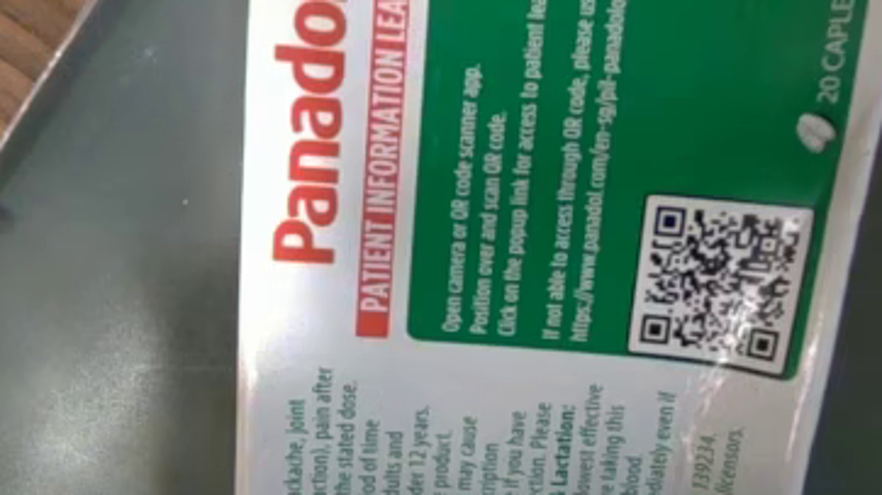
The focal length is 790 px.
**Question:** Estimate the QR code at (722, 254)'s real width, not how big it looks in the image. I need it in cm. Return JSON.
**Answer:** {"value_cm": 1.2}

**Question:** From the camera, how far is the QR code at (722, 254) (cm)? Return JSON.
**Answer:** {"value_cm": 6.0}

